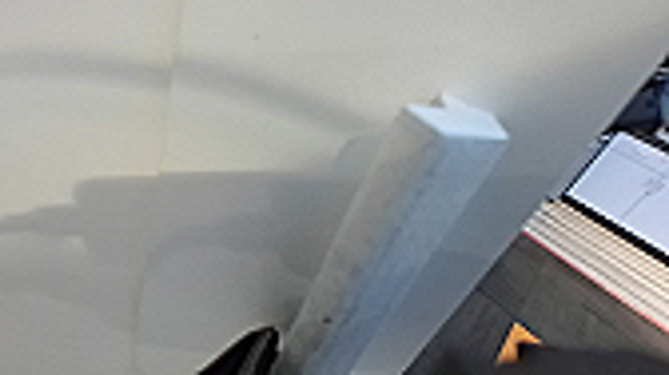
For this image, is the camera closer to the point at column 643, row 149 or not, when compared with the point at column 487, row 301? no
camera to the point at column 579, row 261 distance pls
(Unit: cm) about 273 centimeters
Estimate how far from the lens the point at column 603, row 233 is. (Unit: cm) about 350 centimeters
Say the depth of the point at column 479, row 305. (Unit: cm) about 182 centimeters
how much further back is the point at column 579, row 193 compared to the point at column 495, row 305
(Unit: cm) about 213 centimeters
